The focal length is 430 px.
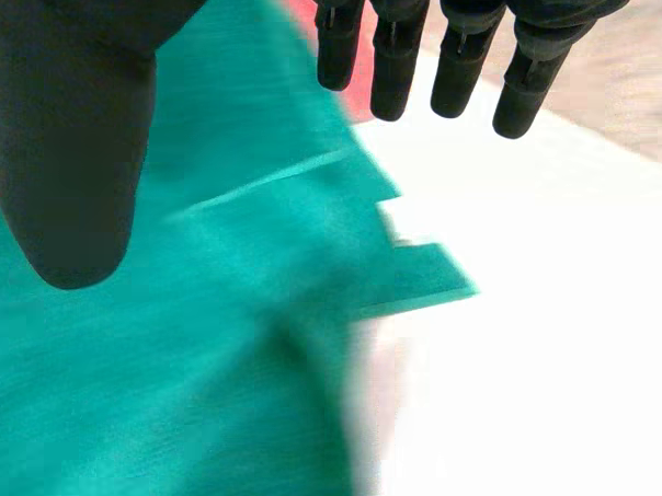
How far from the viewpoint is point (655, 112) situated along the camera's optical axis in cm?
56.3

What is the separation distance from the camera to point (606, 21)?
55.4cm

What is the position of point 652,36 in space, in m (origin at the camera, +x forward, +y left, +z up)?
(0.534, -0.395, 0.260)

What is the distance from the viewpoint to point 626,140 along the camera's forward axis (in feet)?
1.95

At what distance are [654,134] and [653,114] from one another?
26 mm

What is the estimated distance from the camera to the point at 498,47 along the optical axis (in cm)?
64.7

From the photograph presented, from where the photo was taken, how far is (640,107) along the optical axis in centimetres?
57.1

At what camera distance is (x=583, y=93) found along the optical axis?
0.60 m

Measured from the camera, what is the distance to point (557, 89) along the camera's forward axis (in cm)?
62.1

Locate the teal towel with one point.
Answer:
(194, 349)

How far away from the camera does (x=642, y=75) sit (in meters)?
0.56

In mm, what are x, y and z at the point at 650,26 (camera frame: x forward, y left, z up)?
(532, -390, 271)
